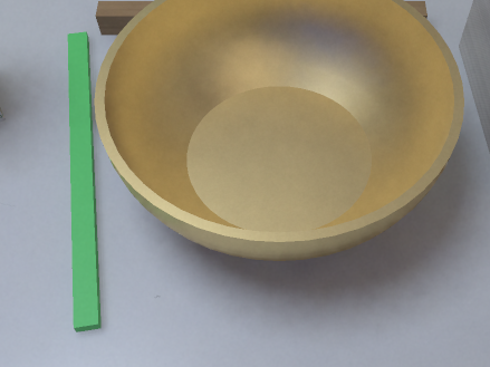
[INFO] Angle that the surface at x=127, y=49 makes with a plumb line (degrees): 4°
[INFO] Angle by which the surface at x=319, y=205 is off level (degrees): 0°
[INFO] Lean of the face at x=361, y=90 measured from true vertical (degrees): 47°
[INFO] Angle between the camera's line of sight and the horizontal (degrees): 55°
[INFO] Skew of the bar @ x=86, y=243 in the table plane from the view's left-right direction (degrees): 82°
